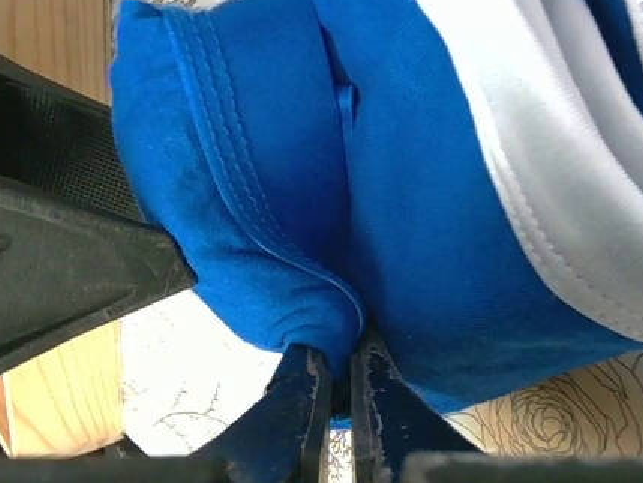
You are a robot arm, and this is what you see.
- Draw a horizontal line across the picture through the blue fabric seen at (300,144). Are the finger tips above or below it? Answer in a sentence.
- In the picture, the finger tips are below the blue fabric seen at (300,144).
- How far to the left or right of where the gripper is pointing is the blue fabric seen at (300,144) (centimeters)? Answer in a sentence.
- The arm's lateral step to align the jaws with the blue fabric seen at (300,144) is 0.8 cm to the left.
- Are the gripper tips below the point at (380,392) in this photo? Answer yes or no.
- No.
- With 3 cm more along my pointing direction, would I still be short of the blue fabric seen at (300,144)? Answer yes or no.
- no
